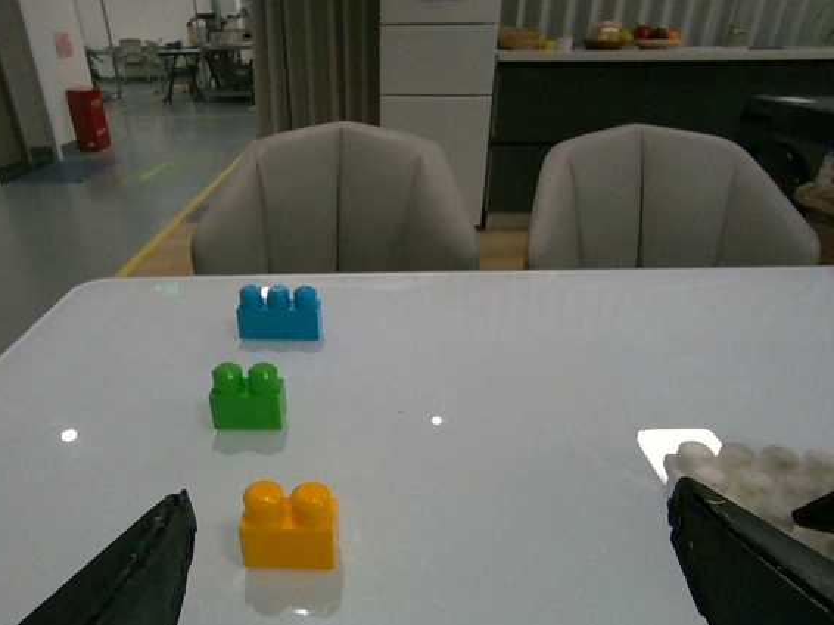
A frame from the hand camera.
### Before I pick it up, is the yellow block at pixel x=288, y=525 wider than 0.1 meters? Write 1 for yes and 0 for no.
0

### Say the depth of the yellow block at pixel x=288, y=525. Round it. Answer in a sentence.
From where the picture was taken, the yellow block at pixel x=288, y=525 is about 0.39 meters away.

